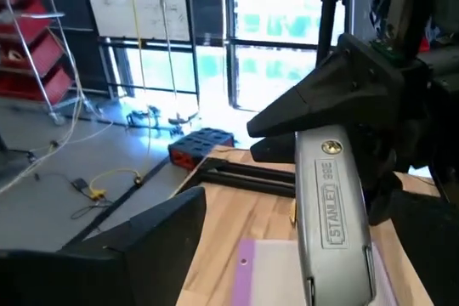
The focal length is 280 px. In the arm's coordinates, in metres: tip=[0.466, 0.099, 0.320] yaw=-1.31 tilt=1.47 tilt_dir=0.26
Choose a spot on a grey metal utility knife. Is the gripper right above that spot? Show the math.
Grey metal utility knife: at (335, 212)
Where the gripper would land: (293, 203)
Offset right in the image ≈ 0.016 m
Offset up in the image ≈ -0.005 m
Image right, in the arm's axes = (cos(yaw), sin(yaw)) = (cos(-1.31), sin(-1.31)) = (0.258, -0.966)
Image up, in the arm's axes = (-sin(yaw), cos(yaw)) = (0.966, 0.258)
Move = offset right × image right + offset up × image up = 0.016 × (0.258, -0.966) + (-0.005) × (0.966, 0.258) = (-0.001, -0.017) m
Goal = tip + move = (0.466, 0.099) + (-0.001, -0.017) = (0.465, 0.082) m
Length of the move = √((-0.001)² + (-0.017)²) = 0.017 m
Lined up (within 0.02 m)? 0.017 < 0.02, so yes
